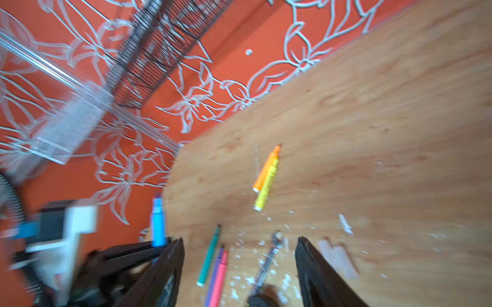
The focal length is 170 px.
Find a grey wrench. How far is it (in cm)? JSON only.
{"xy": [277, 237], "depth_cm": 32.1}
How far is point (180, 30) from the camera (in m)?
0.504
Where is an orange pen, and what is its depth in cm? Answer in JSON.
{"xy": [274, 155], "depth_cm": 41.4}
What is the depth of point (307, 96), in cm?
45.2
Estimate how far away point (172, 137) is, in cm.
91.9
